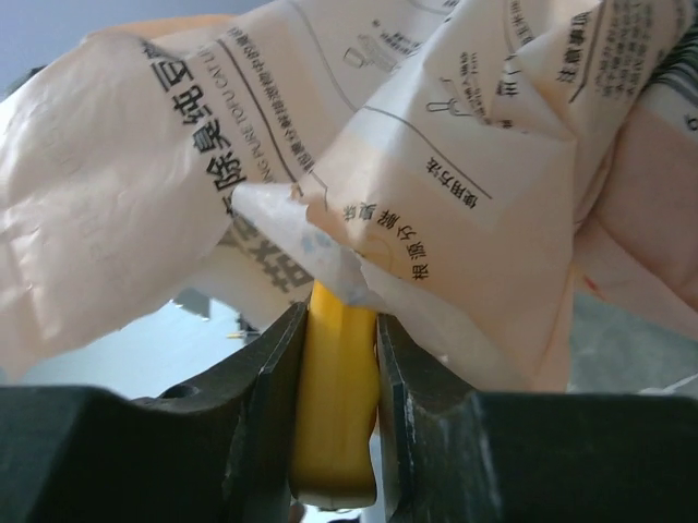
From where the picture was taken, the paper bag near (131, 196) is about 15.3cm away.
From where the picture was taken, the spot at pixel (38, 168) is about 14.9cm away.
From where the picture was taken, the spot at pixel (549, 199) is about 13.5cm away.
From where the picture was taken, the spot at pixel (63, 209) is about 15.0cm away.
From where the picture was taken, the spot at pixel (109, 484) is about 3.6cm away.
